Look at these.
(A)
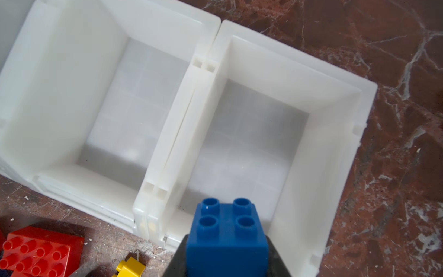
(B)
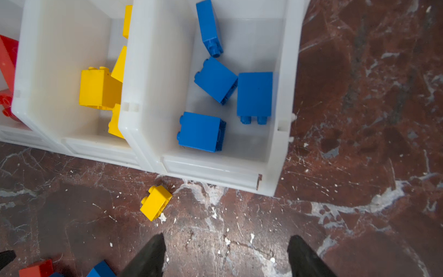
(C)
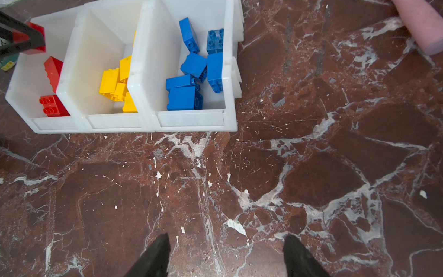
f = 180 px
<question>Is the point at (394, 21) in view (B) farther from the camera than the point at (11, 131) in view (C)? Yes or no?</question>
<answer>no</answer>
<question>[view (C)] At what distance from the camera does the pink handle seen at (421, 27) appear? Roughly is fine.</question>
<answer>0.20 m</answer>
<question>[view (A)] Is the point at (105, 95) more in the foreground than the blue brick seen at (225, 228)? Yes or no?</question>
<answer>no</answer>
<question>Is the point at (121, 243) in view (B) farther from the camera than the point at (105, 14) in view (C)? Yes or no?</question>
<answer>no</answer>
